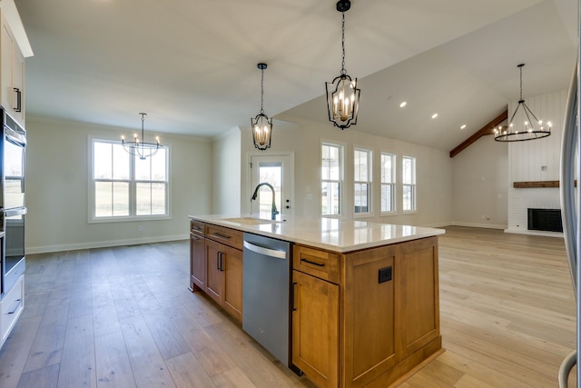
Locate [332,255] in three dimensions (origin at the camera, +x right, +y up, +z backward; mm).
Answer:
(221, -323, -1438)

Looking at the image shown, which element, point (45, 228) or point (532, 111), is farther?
point (532, 111)

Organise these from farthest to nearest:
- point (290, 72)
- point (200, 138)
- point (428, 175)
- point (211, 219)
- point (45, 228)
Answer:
point (428, 175)
point (200, 138)
point (45, 228)
point (290, 72)
point (211, 219)

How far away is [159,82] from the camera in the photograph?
11.7 ft

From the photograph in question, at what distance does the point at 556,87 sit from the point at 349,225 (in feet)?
26.5

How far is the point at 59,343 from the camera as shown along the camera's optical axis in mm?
2102

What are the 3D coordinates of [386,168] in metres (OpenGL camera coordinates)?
(2.68, 0.71, -7.68)

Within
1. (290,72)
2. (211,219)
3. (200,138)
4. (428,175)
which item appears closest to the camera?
(211,219)

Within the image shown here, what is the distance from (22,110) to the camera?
239 centimetres

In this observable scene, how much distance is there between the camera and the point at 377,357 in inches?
61.3

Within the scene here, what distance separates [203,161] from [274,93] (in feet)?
12.0

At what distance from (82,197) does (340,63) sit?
5540 mm

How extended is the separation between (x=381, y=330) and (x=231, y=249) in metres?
1.33

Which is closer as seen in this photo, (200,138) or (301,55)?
(301,55)

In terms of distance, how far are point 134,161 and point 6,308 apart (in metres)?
4.60

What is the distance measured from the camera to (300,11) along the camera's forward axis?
2.24m

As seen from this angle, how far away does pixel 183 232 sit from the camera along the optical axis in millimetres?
6688

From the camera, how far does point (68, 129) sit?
5.37 metres

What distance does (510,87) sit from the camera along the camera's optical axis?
6.82 metres

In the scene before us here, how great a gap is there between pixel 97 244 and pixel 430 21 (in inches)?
261

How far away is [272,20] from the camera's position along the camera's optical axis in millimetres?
2348

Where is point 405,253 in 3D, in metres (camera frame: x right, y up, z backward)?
(0.72, -0.37, -1.72)

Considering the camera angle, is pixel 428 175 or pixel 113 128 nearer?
pixel 113 128
